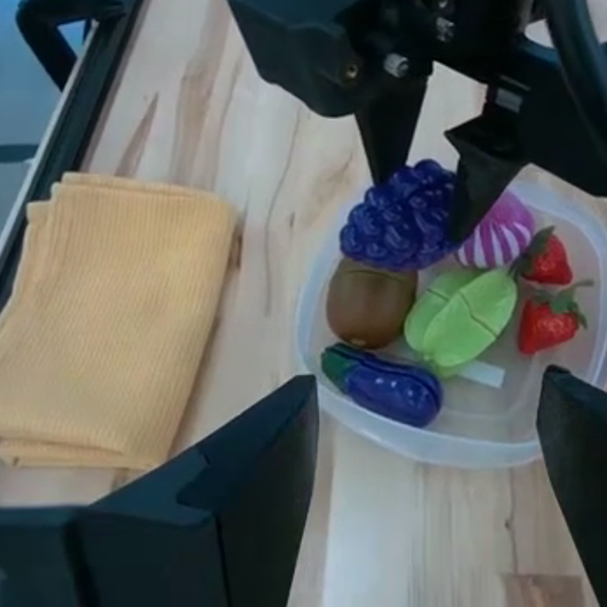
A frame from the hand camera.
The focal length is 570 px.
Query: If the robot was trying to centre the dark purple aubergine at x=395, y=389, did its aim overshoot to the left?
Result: Yes
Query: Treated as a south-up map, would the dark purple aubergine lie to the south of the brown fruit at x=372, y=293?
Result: No
